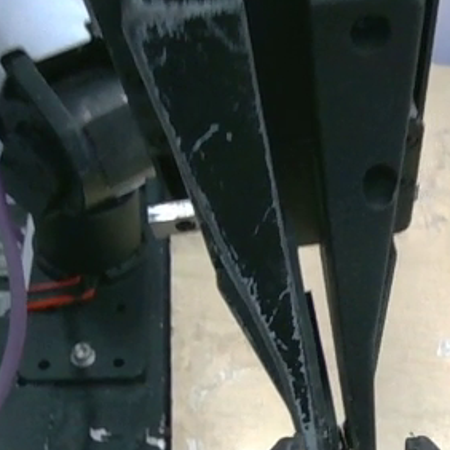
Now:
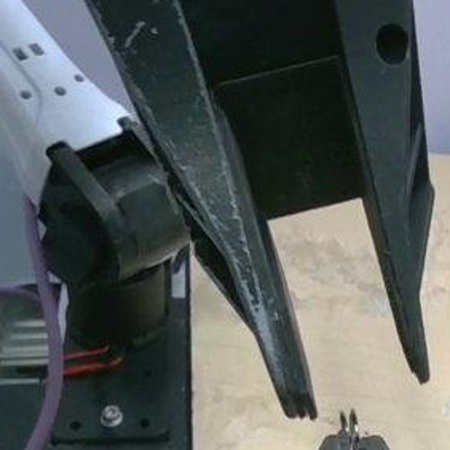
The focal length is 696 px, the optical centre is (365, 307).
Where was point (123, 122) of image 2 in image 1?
[91, 27]
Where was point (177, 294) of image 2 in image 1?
[155, 219]
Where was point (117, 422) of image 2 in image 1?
[89, 361]
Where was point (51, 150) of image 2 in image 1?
[7, 59]
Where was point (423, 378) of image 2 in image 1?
moved
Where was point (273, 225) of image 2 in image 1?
hidden
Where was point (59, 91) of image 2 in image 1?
out of view
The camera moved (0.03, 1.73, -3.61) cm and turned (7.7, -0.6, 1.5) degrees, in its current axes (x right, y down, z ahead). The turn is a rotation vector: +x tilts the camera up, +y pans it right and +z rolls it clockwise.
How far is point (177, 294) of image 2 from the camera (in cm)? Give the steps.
In image 1: (155, 219)
Lens distortion: small
With the camera's turn undone = (155, 219) rotated by (-7.7, 0.6, -1.5) degrees = (163, 318)
Disparity in y = 318 − 294 = 24 px
Pixels from centre = 318 − 307 = 11 px
Depth = (focal length × move down − pixels from centre × move ahead) / disparity = (696 × 1.73 − 11 × (-3.61)) / 24 = (1204.08 − (-39.71)) / 24 = 1243.79 / 24 = 51.8 cm
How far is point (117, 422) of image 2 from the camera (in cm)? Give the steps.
In image 1: (89, 361)
Lens distortion: small
With the camera's turn undone = (89, 361) rotated by (-7.7, 0.6, -1.5) degrees = (95, 464)
Disparity in y = 464 − 422 = 42 px
Pixels from centre = 464 − 307 = 157 px
Depth = (focal length × move down − pixels from centre × move ahead) / disparity = (696 × 1.73 − 157 × (-3.61)) / 42 = (1204.08 − (-566.77)) / 42 = 1770.85 / 42 = 42.2 cm
